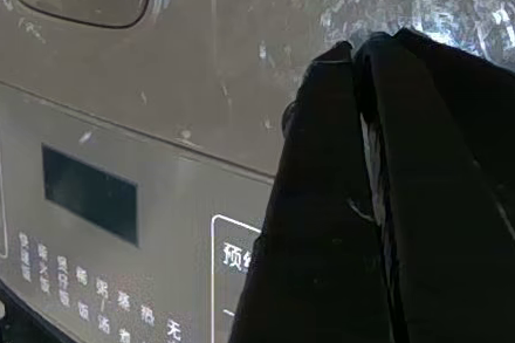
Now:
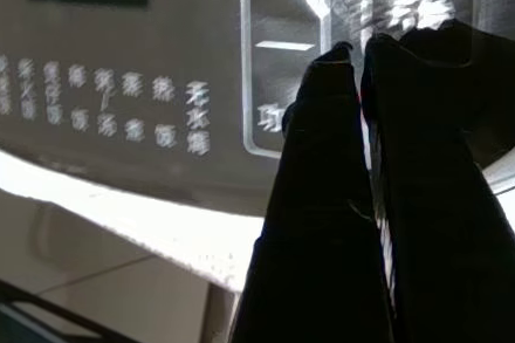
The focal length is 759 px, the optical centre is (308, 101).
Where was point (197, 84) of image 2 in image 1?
[174, 323]
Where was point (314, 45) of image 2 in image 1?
hidden
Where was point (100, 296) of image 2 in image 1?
hidden
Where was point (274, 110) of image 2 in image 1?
out of view
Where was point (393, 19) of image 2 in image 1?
hidden
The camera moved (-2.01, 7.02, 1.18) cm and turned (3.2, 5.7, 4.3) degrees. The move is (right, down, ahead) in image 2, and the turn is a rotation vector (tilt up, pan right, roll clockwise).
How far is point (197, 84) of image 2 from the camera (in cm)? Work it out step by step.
Match in image 1: (174, 323)
Lens distortion: small
With the camera's turn undone = (174, 323) rotated by (-3.2, -5.7, -4.3) degrees = (111, 388)
Shift in y = 388 − 84 = 304 px
Pixels from centre = 388 − 101 = 287 px
Depth = (focal length × move down − pixels from centre × move ahead) / shift = (759 × 7.02 − 287 × 1.18) / 304 = (5328.18 − 338.66) / 304 = 4989.52 / 304 = 16.4 cm
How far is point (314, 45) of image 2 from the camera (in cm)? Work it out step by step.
Match in image 1: hidden, so can't triangulate
Depth ≈ 15.2 cm
